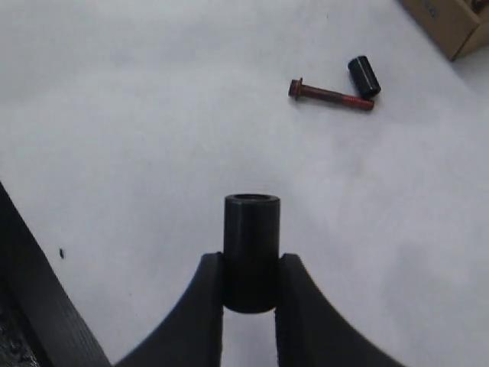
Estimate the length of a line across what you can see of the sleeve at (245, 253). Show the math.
Physical size ≈ 1.7 cm
Edge pixels: (222, 253), (279, 254)
Apparent size = sqrt((279 - 222)^2 + (254 - 253)^2) = 57 px
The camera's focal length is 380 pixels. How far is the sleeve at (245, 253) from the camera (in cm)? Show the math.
Distance = focal length * physical size / apparent size = 380 * 1.7 / 57 = 11.3 cm
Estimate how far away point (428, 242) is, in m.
0.297
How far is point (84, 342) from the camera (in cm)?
30.7
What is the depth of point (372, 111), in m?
0.336
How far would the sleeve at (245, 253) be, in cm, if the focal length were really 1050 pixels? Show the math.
Distance = focal length * physical size / apparent size = 1050 * 1.7 / 57 = 31.3 cm
